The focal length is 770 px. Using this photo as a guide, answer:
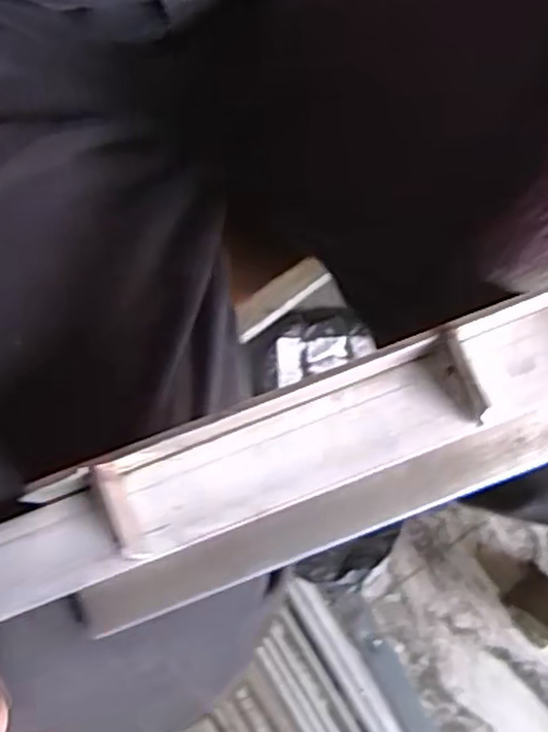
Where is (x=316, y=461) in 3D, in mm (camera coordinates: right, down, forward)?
(12, 27, 218)

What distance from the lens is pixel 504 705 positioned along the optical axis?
0.65 m

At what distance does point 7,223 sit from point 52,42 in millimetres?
91

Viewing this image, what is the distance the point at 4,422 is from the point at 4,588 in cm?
4.8

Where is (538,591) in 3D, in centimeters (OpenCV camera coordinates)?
(21.7, 18.4, 62.7)

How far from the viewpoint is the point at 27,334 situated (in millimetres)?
245

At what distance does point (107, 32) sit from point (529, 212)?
18.9 cm

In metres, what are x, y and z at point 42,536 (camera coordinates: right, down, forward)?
(-0.064, 0.048, 0.221)

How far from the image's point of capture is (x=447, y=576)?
67.3 cm

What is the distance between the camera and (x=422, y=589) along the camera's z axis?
2.202 feet

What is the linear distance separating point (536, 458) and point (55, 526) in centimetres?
13.7

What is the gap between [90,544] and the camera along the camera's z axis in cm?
21.9

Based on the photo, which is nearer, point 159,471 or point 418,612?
point 159,471

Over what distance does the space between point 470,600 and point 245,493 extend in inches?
20.17

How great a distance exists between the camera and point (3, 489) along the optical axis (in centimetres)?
22.9

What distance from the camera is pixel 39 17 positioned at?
305 millimetres

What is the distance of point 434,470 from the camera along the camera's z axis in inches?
8.59

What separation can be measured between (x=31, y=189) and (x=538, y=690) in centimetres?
59.2

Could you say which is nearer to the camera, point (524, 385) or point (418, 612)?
point (524, 385)

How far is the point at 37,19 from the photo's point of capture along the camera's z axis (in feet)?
1.00
